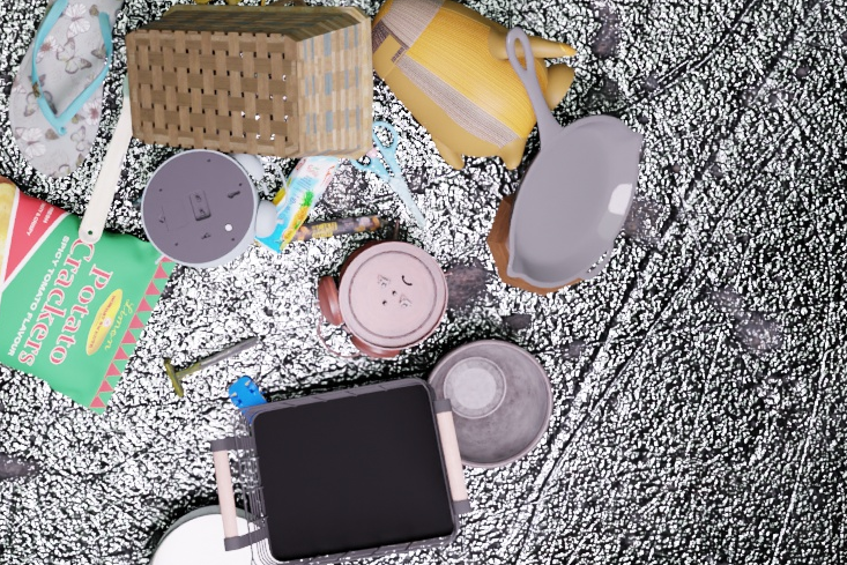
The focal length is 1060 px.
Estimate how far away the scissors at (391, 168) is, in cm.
118.1
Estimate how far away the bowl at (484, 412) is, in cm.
118.8
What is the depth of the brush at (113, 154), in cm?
112.1
